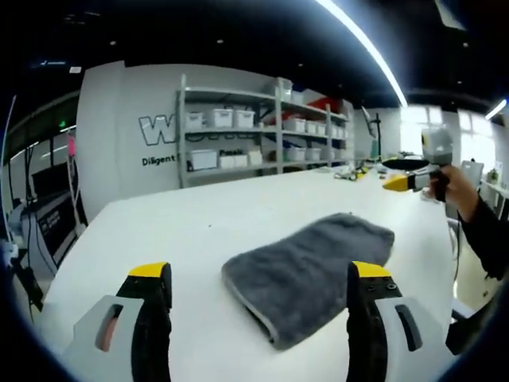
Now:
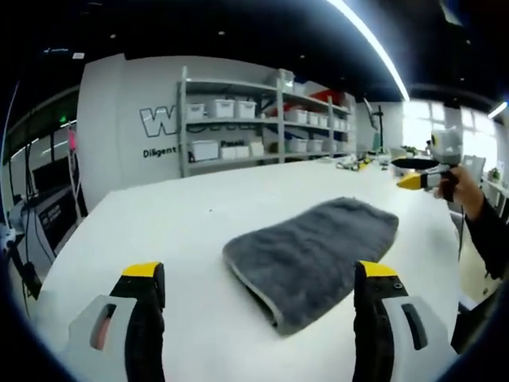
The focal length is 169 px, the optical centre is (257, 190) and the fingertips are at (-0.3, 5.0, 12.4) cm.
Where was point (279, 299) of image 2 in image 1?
[275, 319]
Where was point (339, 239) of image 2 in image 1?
[335, 257]
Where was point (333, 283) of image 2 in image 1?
[327, 303]
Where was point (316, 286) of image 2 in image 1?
[311, 306]
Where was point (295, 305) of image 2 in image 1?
[290, 324]
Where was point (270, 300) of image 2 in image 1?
[267, 319]
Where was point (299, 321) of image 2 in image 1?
[293, 337]
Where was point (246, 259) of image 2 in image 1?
[244, 280]
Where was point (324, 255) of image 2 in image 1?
[319, 275]
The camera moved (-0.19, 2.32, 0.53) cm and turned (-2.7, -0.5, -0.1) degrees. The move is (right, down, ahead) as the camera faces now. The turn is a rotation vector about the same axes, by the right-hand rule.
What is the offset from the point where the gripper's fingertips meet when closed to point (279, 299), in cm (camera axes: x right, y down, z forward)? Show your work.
Match in image 1: (275, 319)
Lens distortion: too large to triangulate
Depth ~ 15.1 cm
Right of the camera ~ 2.4 cm
Down from the camera ~ 11.5 cm
Offset = (right, down, depth) - fingertips = (2.4, 11.5, 15.1) - (-0.3, 5.0, 12.4) = (2.7, 6.5, 2.7) cm
Between the fingers? no
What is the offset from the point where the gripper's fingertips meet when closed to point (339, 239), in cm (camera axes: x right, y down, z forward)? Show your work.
Match in image 1: (335, 257)
Lens distortion: too large to triangulate
Depth ~ 25.3 cm
Right of the camera ~ 14.0 cm
Down from the camera ~ 8.2 cm
Offset = (right, down, depth) - fingertips = (14.0, 8.2, 25.3) - (-0.3, 5.0, 12.4) = (14.3, 3.2, 12.9) cm
Between the fingers? no
